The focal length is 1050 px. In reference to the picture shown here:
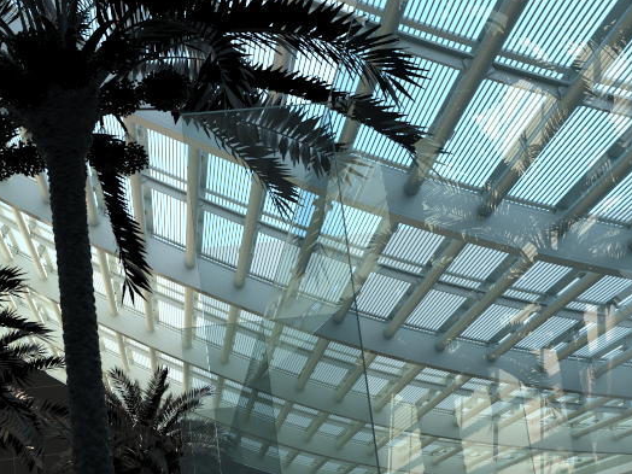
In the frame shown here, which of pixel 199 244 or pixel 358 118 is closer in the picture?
pixel 358 118

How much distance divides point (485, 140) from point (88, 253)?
5.23 meters

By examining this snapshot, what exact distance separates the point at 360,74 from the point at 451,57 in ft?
2.97

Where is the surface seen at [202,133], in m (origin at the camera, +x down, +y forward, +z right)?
(-0.35, 3.64, -0.39)

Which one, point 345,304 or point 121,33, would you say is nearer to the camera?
point 345,304

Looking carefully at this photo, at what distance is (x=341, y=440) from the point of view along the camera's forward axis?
334 centimetres

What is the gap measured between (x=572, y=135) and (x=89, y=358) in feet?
17.7

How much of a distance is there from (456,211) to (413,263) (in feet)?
1.36

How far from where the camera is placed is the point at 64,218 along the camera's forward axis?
22.9 ft

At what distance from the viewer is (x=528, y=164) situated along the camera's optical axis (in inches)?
75.2

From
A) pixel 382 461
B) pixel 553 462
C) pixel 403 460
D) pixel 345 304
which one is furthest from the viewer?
pixel 345 304

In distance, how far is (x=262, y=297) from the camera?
3474 mm

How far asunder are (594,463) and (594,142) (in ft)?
1.64

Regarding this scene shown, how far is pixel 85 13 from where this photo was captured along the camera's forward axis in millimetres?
8172

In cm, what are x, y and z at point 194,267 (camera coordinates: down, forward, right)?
(55, 1915, -220)

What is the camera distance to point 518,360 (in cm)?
201

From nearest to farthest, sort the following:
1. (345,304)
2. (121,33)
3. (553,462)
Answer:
1. (553,462)
2. (345,304)
3. (121,33)

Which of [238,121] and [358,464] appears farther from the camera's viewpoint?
[238,121]

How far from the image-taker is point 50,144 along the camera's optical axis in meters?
7.13

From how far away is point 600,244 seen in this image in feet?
5.37

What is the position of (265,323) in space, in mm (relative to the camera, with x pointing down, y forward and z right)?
(284, 3443, -163)

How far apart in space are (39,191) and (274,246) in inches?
650

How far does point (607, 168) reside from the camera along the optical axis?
5.26 feet
